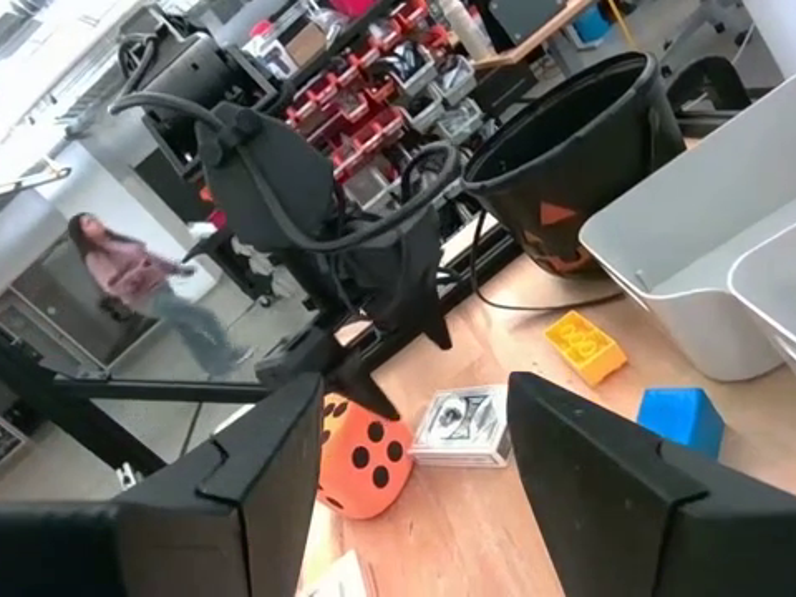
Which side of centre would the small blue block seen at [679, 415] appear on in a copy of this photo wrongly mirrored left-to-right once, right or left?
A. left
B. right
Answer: A
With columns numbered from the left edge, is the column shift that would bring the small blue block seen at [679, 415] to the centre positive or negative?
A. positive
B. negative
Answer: B
